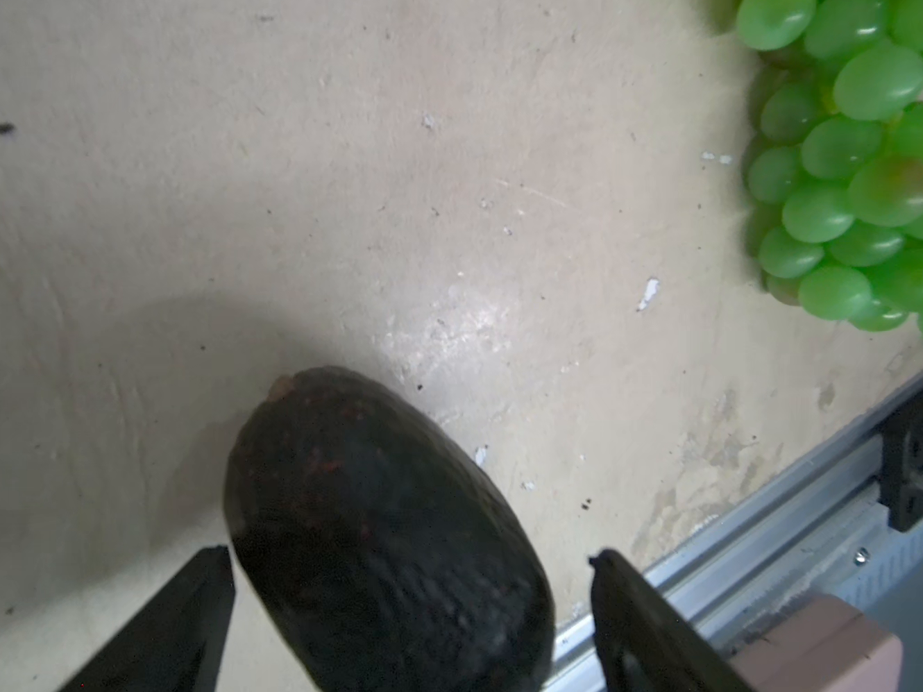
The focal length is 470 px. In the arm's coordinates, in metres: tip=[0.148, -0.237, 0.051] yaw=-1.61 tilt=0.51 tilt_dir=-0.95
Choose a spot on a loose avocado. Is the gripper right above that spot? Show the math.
Loose avocado: pixel (388, 558)
Where the gripper would land: (415, 577)
Offset right in the picture ≈ -0.010 m
Offset up in the picture ≈ 0.014 m
Picture right, in the arm's axes = (cos(yaw), sin(yaw)) = (cos(-1.61), sin(-1.61)) = (-0.039, -0.999)
Picture up, in the arm's axes = (-sin(yaw), cos(yaw)) = (0.999, -0.039)
Move = offset right × picture right + offset up × picture up = -0.010 × (-0.039, -0.999) + 0.014 × (0.999, -0.039) = (0.014, 0.009) m
Target = tip + move = (0.148, -0.237) + (0.014, 0.009) = (0.162, -0.228) m
Length of the move = √(0.014² + 0.009²) = 0.017 m
Lined up (within 0.02 m)? 0.017 < 0.02, so yes
